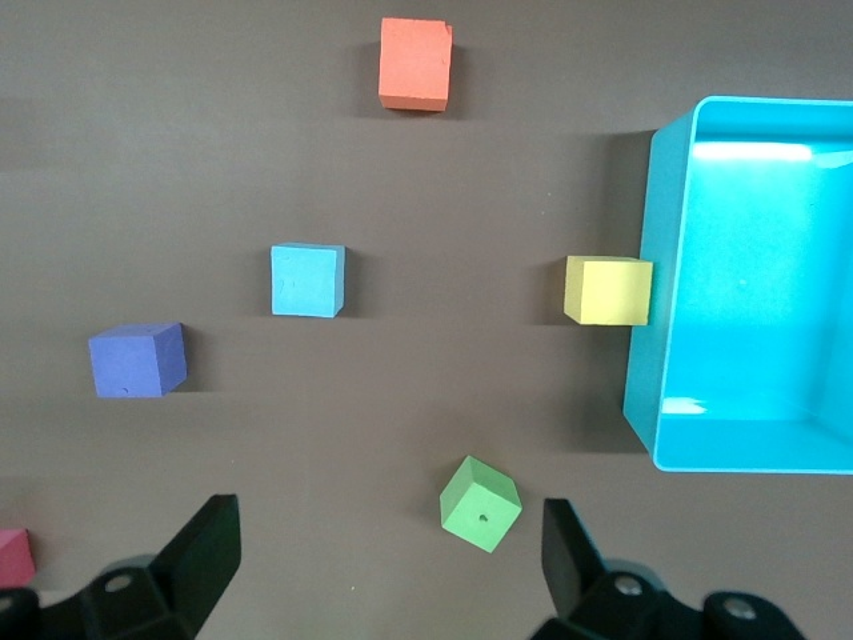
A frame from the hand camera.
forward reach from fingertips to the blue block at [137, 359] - 32.7 centimetres
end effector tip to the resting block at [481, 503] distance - 38.3 centimetres
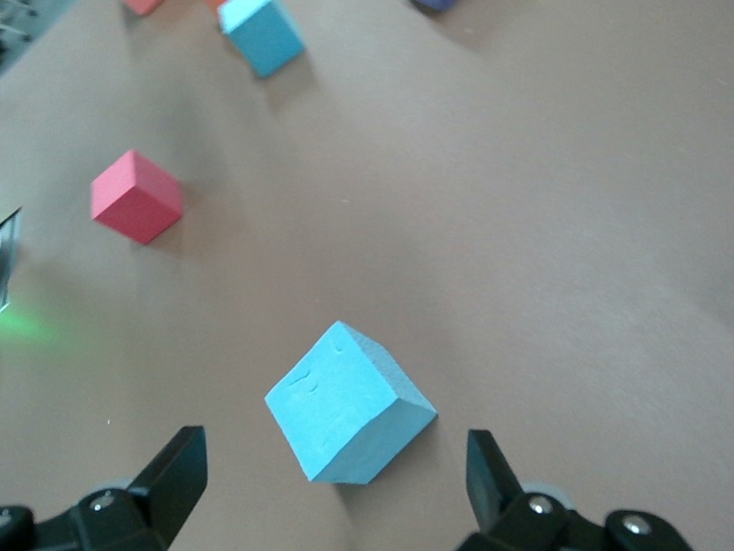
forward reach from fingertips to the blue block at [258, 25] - 32.5 centimetres
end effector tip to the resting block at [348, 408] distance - 6.6 centimetres
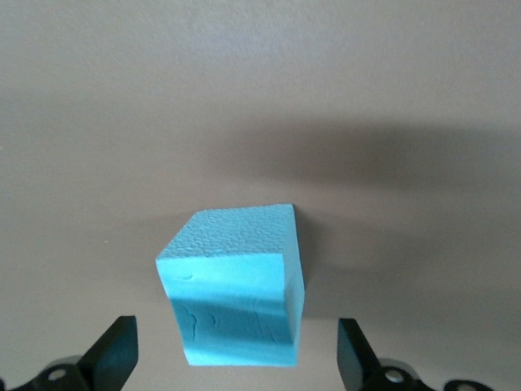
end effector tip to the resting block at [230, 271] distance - 2.8 centimetres
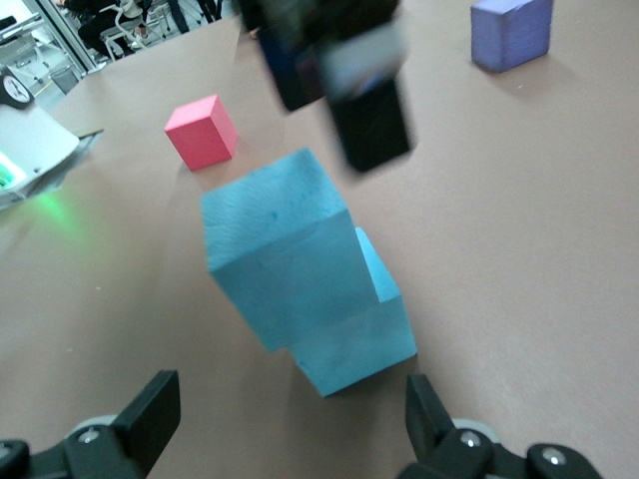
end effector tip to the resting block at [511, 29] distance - 41.8 centimetres
